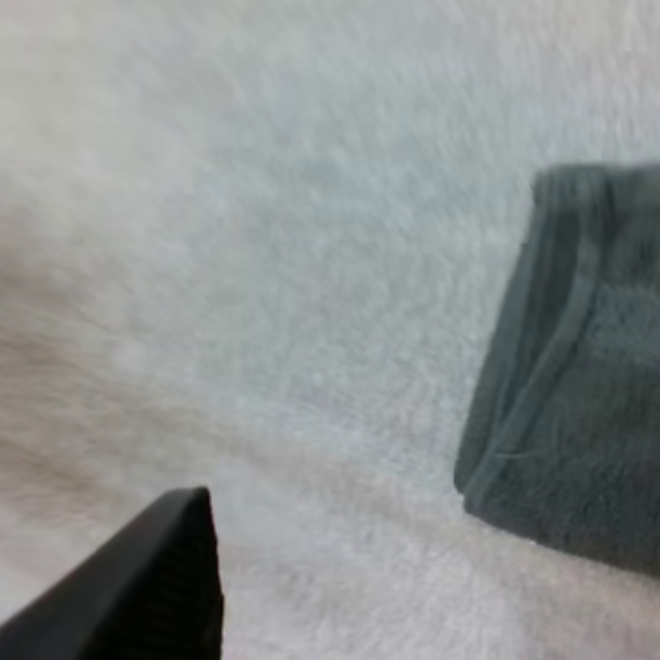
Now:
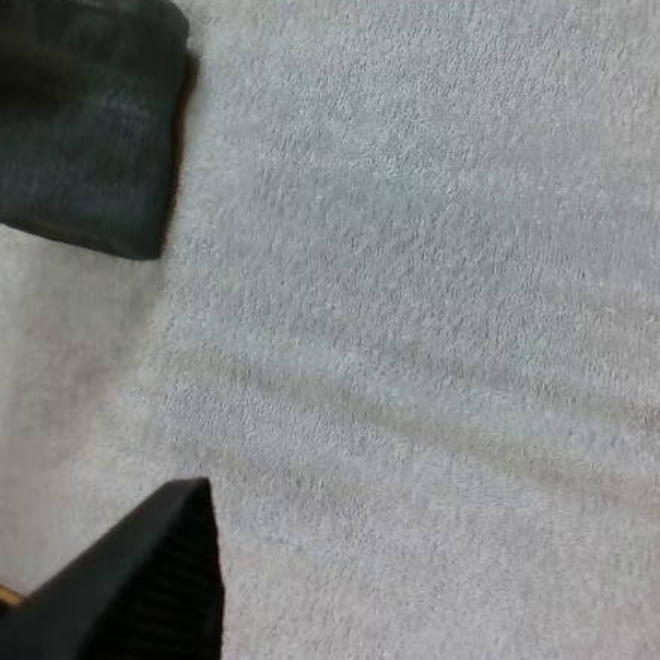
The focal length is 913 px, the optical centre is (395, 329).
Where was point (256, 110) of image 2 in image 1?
[250, 132]
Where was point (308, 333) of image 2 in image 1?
[308, 403]
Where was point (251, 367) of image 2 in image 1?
[241, 438]
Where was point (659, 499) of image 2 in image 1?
out of view
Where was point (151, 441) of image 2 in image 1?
[123, 513]
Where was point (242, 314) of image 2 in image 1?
[231, 374]
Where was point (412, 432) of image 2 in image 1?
[429, 535]
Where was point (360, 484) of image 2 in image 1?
[366, 592]
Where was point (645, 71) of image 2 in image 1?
out of view
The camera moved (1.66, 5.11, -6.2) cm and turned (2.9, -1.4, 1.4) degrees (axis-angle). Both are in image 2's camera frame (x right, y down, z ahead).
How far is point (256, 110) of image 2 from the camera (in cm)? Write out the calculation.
In image 1: (250, 132)
Lens distortion: small
Corrected for the turn = (250, 132) rotated by (-2.9, 1.4, -1.4) degrees = (270, 184)
Shift in y = 184 − 110 = 74 px
Pixels from centre = 184 − 329 = -145 px
Depth = (focal length × move down − pixels from centre × move ahead) / shift = (913 × 5.11 − (-145) × (-6.2)) / 74 = (4665.43 − 899) / 74 = 3766.43 / 74 = 50.9 cm
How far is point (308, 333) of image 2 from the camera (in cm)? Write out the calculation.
In image 1: (308, 403)
Lens distortion: small
Corrected for the turn = (308, 403) rotated by (-2.9, 1.4, -1.4) degrees = (332, 451)
Shift in y = 451 − 333 = 118 px
Pixels from centre = 451 − 329 = 122 px
Depth = (focal length × move down − pixels from centre × move ahead) / shift = (913 × 5.11 − 122 × (-6.2)) / 118 = (4665.43 − (-756.4)) / 118 = 5421.83 / 118 = 45.9 cm
